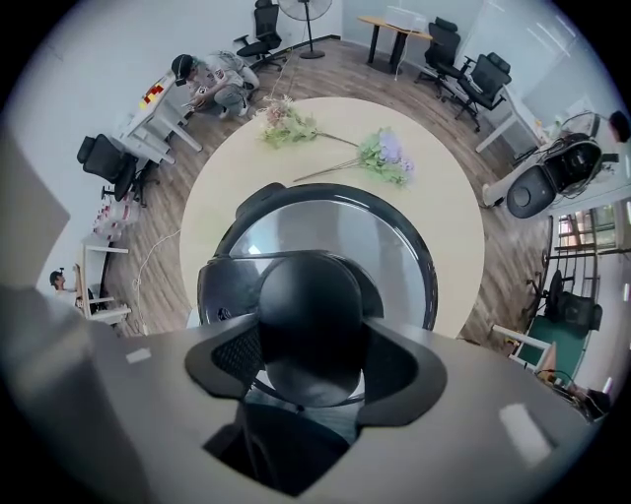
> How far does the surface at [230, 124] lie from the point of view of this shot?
approx. 136.6 centimeters
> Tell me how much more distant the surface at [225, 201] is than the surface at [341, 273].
approx. 31.7 centimeters
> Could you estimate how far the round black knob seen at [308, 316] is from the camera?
approx. 9.1 centimeters
